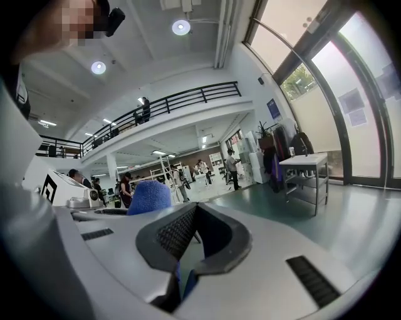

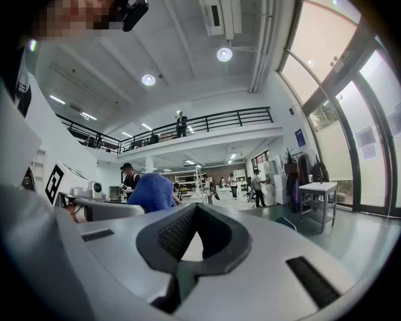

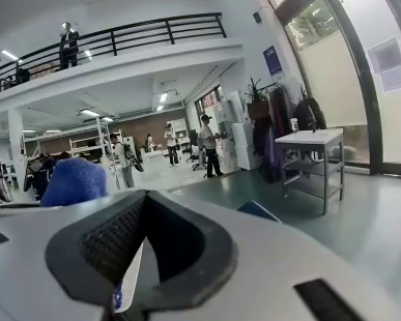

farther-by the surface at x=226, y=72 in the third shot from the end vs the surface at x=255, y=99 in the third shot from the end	0.65 meters
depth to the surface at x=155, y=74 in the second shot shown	3.30 meters
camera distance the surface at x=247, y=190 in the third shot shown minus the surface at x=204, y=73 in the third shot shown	-1.54 meters
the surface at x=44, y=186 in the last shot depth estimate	1.70 meters
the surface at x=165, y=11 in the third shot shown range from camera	2.52 meters
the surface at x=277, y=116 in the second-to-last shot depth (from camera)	2.69 meters
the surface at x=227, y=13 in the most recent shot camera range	2.67 meters
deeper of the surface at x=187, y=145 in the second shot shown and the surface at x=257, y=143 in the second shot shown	The surface at x=257, y=143 in the second shot shown
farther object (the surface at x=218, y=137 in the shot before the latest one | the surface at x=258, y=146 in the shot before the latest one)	The surface at x=258, y=146 in the shot before the latest one
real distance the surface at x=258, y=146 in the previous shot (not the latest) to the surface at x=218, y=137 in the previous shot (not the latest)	3.02 meters
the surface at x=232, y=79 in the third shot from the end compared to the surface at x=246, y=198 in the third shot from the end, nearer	The surface at x=246, y=198 in the third shot from the end
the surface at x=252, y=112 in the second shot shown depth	3.25 meters
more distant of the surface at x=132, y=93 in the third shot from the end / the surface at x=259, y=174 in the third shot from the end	The surface at x=132, y=93 in the third shot from the end
